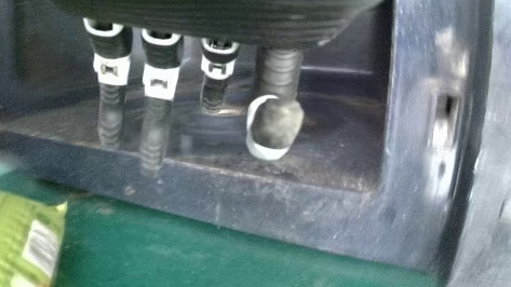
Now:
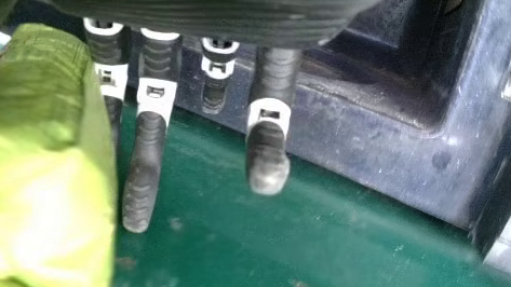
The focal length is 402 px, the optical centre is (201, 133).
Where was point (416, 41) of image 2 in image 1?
[380, 79]
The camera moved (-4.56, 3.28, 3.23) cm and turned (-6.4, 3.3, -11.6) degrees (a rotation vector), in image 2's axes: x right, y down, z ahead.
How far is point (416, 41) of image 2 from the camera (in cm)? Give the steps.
Same point in image 1: (380, 79)
Lens distortion: too large to triangulate
Depth by eye ≈ 40.6 cm
